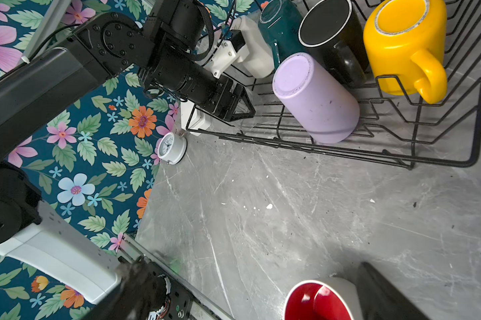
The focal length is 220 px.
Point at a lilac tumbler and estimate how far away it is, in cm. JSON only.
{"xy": [325, 107], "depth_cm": 29.2}
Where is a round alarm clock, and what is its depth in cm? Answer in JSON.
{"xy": [171, 148], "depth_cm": 65.1}
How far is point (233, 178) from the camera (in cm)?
50.9
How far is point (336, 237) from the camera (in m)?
0.335
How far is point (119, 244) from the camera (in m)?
0.746
